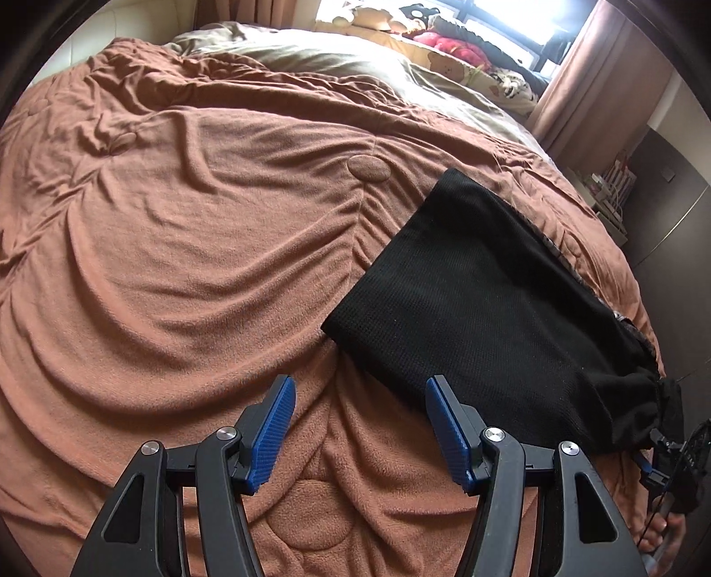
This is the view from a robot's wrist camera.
[request] How far is the point at <180, 461> from me, looking through this camera? (in millimetres)
[reply] Approximately 58 mm
[request] Taking depth into account, what's the distance between the blanket at pixel <186, 275> and the pants at pixel <485, 302>? (in millimetres)
[reply] Approximately 268 mm
[request] From the camera, how far is the pants at pixel <485, 302>? (in millimetres)
[reply] Approximately 242 mm
[request] Depth reading at the blanket at pixel <186, 275>? (in millimetres)
[reply] Approximately 196 mm
[request] Camera-to-point at <564, 336> range? (in millimetres)
[reply] Approximately 246 mm
